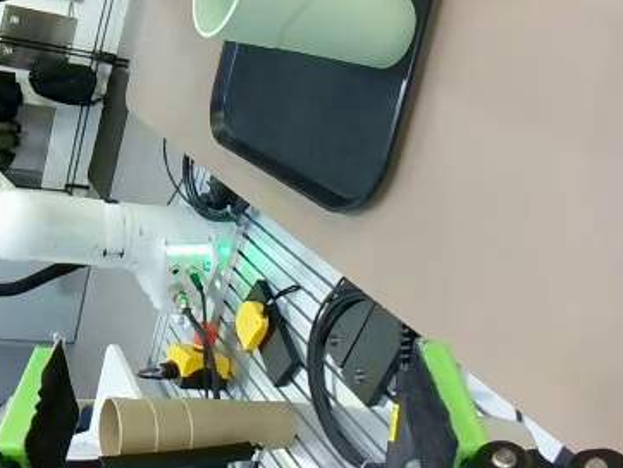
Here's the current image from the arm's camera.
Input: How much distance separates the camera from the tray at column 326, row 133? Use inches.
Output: 22.2 inches.
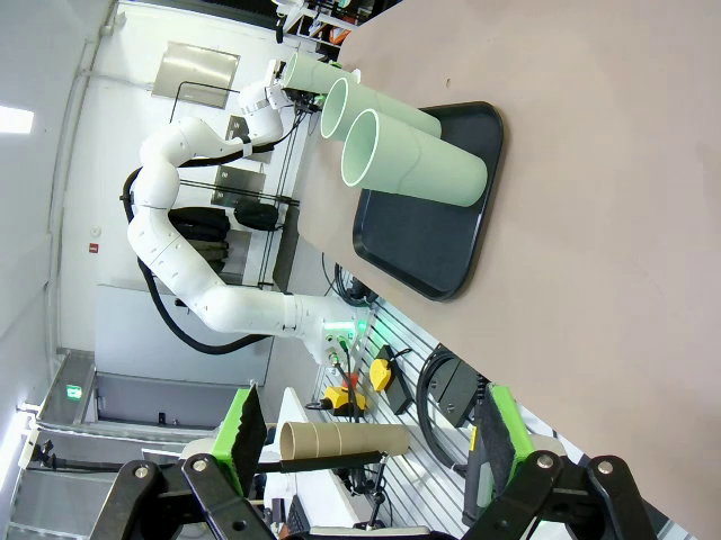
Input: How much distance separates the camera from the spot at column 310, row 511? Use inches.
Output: 40.4 inches.
